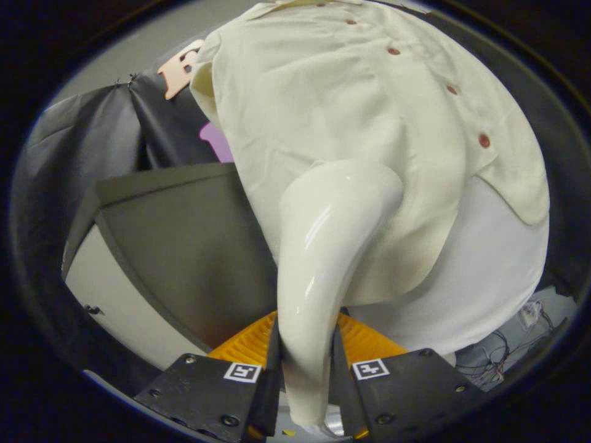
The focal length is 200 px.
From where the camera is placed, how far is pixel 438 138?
12.2cm

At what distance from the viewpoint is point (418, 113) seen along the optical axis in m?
0.12

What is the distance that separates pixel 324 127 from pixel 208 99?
15.9 centimetres

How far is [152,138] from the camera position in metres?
0.57

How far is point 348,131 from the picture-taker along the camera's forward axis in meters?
0.15

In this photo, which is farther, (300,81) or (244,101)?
(244,101)

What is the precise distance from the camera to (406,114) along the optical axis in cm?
12.9

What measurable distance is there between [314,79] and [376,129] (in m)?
0.08

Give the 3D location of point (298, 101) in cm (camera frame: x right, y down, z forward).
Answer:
(0.1, -12.3, 15.0)

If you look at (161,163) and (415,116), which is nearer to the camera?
(415,116)

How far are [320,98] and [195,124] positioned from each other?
586mm

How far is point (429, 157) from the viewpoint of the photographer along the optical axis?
12.8 centimetres

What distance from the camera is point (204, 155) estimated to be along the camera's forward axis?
0.59m

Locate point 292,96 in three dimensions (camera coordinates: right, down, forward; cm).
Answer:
(-0.5, -12.9, 14.9)

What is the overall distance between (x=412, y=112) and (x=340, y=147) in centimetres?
7.7

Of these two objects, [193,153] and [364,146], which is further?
[193,153]

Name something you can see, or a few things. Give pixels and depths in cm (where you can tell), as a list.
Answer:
- desk [181,247]
- steamer [322,247]
- shirt [341,111]: 14.4 cm

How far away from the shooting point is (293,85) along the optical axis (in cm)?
14.4
